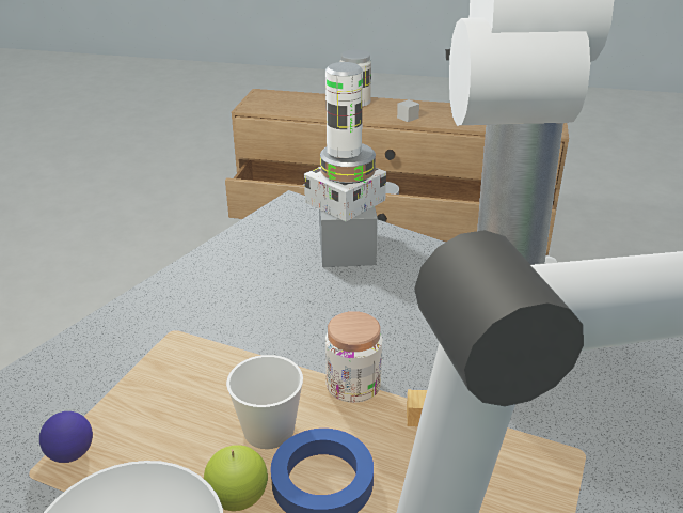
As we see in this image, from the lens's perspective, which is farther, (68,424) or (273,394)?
(273,394)

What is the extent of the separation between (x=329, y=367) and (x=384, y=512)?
0.624ft

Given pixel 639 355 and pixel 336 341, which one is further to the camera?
pixel 639 355

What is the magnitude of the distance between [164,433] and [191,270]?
347 mm

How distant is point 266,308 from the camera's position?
1.061 metres

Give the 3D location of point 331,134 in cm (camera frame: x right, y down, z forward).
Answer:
(-1.5, -18.1, 106.4)

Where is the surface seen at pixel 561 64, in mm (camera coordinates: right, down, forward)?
(216, -187, 704)

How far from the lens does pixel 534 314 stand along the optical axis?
14.95 inches

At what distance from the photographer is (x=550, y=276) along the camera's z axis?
0.420 meters

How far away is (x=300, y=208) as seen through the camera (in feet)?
4.311

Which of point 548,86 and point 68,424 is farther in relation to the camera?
point 68,424

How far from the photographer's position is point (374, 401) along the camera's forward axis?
89.7 centimetres

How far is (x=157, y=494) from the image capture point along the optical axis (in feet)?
2.467

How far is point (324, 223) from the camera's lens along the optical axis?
1.108 m

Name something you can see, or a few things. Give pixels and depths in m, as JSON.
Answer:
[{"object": "ball", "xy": [65, 436], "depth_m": 0.786}, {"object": "can", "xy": [349, 167], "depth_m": 1.072}, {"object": "cup", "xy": [266, 389], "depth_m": 0.866}, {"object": "box", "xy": [344, 195], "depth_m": 1.075}]

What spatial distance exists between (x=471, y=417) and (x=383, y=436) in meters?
0.433

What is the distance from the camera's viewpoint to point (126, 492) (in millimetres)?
750

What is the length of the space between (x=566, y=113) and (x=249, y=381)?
1.517 feet
